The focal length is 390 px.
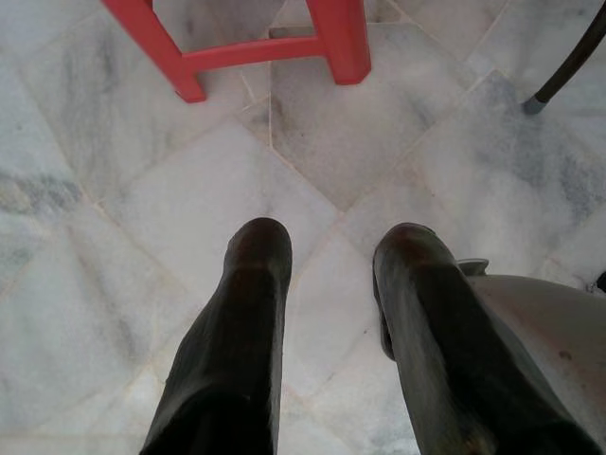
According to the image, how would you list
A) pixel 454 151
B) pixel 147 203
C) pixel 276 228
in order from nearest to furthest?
pixel 276 228
pixel 454 151
pixel 147 203

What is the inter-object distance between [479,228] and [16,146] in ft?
2.843

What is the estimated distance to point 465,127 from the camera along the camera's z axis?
0.621m

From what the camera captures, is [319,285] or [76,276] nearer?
[319,285]

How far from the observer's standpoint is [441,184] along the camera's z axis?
2.049 feet

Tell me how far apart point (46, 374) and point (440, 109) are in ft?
2.845

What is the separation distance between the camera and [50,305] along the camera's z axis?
723 mm

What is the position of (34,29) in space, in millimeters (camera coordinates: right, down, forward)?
(-524, -384, 732)

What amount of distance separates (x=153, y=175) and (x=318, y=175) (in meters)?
0.300

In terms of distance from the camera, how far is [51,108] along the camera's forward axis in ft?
2.376

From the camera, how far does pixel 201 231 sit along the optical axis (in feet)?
2.222

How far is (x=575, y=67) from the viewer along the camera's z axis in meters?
0.509

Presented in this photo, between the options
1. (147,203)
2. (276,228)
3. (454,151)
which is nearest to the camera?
(276,228)

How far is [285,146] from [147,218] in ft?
0.930

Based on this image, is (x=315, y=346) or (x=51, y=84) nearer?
(x=315, y=346)

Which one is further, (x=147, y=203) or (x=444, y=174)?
(x=147, y=203)

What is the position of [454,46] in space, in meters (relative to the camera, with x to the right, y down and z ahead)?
(0.246, -0.299, 0.624)

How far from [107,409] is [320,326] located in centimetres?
43.4

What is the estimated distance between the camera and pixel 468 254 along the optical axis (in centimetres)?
61.8

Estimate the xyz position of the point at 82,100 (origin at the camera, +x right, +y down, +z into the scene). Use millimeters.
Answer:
(-421, -241, 714)

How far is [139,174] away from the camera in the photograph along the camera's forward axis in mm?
695

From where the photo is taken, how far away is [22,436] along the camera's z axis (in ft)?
2.407

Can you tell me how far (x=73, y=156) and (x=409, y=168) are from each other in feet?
2.027
